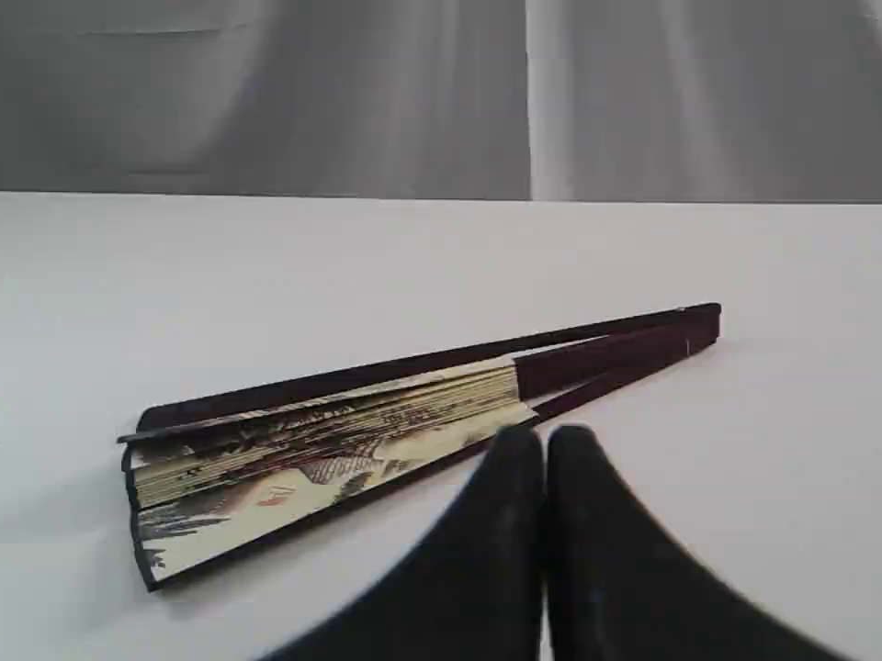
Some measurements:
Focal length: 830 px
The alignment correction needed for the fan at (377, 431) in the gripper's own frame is 8.4 cm to the left and 15.0 cm down.
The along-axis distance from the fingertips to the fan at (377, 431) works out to 28.2 cm.
